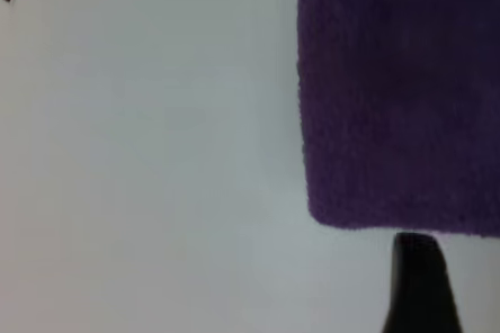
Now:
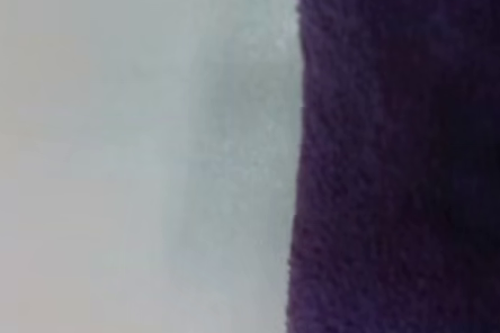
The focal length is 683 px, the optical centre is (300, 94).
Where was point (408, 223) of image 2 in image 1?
[360, 58]
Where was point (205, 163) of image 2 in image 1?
[234, 33]
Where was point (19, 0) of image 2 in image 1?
out of view
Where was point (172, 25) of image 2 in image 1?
out of view
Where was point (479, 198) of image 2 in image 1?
[404, 39]
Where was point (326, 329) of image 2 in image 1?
[313, 133]
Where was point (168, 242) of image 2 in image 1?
[213, 89]
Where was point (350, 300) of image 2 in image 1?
[327, 112]
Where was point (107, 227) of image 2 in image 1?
[174, 80]
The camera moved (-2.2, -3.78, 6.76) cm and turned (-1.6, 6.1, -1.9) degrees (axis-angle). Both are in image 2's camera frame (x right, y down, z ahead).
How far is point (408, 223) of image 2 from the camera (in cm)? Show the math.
In image 1: (360, 58)
Lens distortion: small
With the camera's turn undone = (360, 58) rotated by (1.6, -6.1, 1.9) degrees = (289, 40)
Parallax in y = 40 − 223 = -183 px
Pixels from centre = 40 − 94 = -54 px
Depth = (focal length × move down − pixels from centre × move ahead) / parallax = (683 × (-3.78) − (-54) × 6.76) / (-183) = (-2581.74 − (-365.04)) / (-183) = -2216.7 / (-183) = 12.1 cm
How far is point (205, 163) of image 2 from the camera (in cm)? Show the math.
In image 1: (234, 33)
Lens distortion: small
With the camera's turn undone = (234, 33) rotated by (1.6, -6.1, 1.9) degrees = (162, 9)
Parallax in y = 9 − 163 = -154 px
Pixels from centre = 9 − 94 = -85 px
Depth = (focal length × move down − pixels from centre × move ahead) / parallax = (683 × (-3.78) − (-85) × 6.76) / (-154) = (-2581.74 − (-574.6)) / (-154) = -2007.14 / (-154) = 13.0 cm
